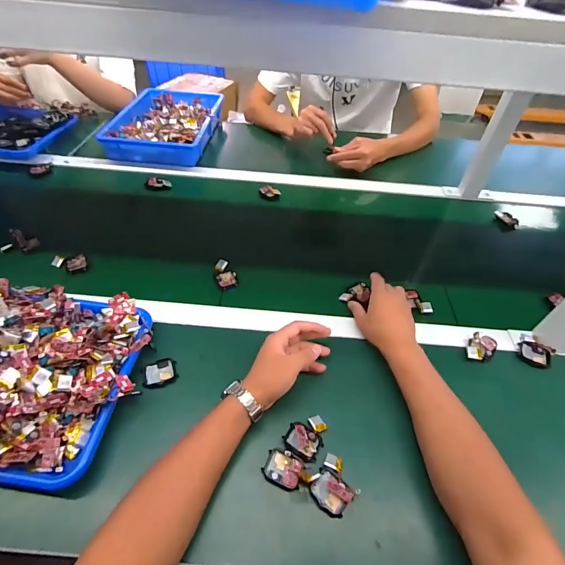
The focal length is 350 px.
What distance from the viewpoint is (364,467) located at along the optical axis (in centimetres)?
43.6

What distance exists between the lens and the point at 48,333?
17.83 inches

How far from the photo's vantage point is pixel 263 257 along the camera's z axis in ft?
2.96

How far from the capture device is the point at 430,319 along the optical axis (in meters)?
0.59

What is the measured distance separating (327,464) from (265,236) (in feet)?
1.90

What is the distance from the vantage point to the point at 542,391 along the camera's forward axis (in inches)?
19.98

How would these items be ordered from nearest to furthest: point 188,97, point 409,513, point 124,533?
point 124,533
point 409,513
point 188,97

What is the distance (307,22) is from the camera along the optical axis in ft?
1.09

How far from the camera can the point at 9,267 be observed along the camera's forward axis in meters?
0.60

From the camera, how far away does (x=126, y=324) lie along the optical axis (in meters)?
0.52

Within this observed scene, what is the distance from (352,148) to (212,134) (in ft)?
1.32

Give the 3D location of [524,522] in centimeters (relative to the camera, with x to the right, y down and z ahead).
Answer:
(22.5, 22.3, 32.6)

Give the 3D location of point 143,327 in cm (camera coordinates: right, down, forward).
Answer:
(-20.3, 6.6, 51.2)

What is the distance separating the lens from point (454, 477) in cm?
38.2

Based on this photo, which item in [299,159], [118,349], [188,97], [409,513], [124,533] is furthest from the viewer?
[188,97]

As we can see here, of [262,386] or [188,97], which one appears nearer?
[262,386]

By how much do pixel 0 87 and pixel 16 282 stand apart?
635 millimetres

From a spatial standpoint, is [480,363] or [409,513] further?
[480,363]

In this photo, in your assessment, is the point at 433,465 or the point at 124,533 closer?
the point at 124,533

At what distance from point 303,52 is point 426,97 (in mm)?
720

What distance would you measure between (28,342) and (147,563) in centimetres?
29.5

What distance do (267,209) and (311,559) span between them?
0.68 metres

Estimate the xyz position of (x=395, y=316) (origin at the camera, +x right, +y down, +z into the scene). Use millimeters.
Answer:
(171, 50, 527)
